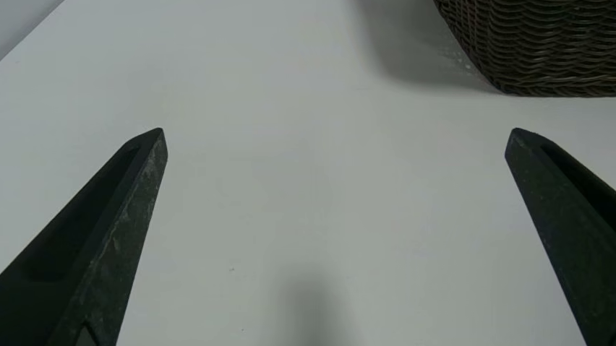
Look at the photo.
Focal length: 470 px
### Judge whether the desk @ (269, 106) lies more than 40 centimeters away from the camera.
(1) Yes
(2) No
2

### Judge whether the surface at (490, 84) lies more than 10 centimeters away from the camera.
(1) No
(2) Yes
2

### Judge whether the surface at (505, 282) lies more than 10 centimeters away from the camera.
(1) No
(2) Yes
2

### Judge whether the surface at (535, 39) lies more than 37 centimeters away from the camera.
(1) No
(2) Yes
1

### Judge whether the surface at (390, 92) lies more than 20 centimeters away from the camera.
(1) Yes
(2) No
1

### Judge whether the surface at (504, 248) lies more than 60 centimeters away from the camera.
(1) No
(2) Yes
1

